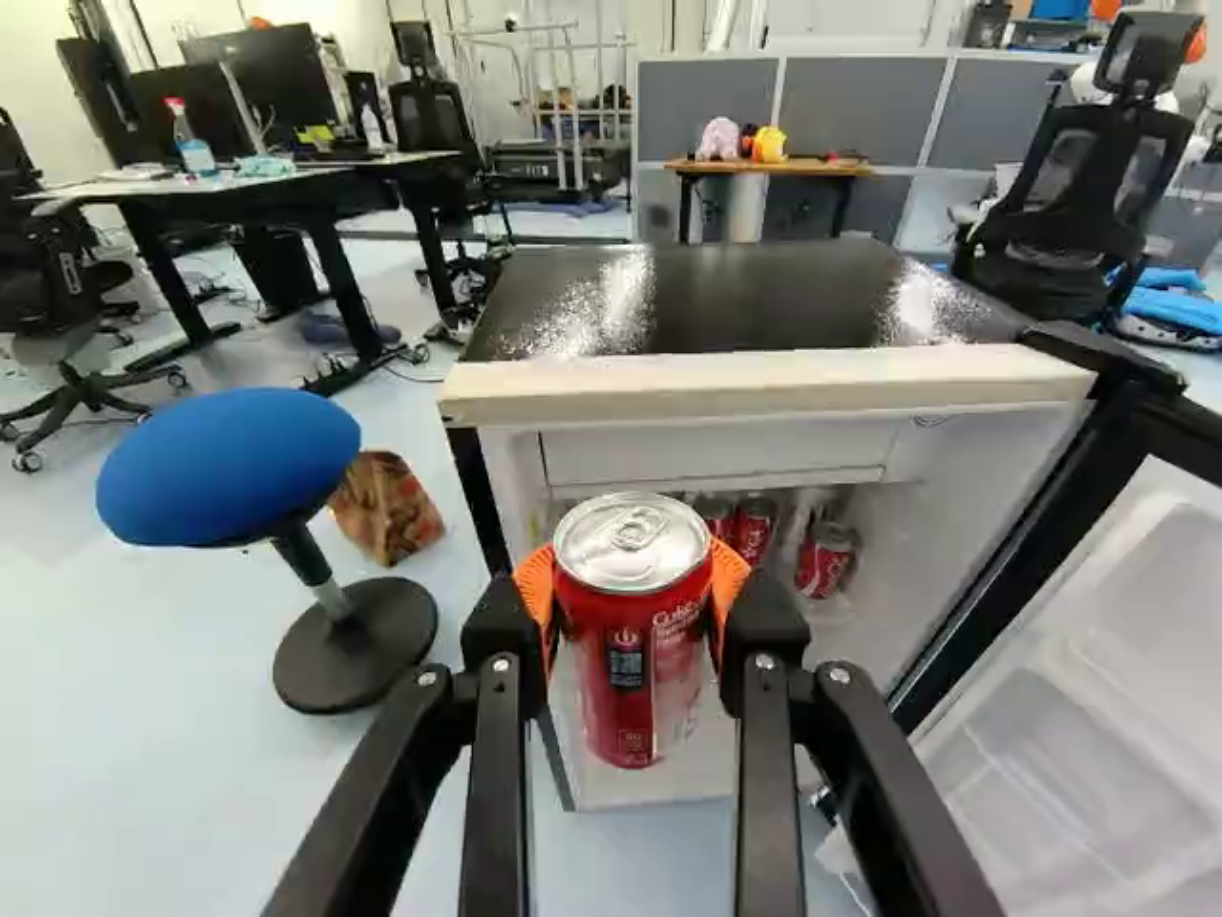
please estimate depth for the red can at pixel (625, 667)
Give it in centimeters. 16.3 cm
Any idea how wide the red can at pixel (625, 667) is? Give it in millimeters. 47 mm
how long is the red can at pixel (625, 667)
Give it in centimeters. 11.5 cm
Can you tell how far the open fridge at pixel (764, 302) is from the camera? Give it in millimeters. 398 mm
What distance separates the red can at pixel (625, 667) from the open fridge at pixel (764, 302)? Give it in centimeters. 34.4 cm
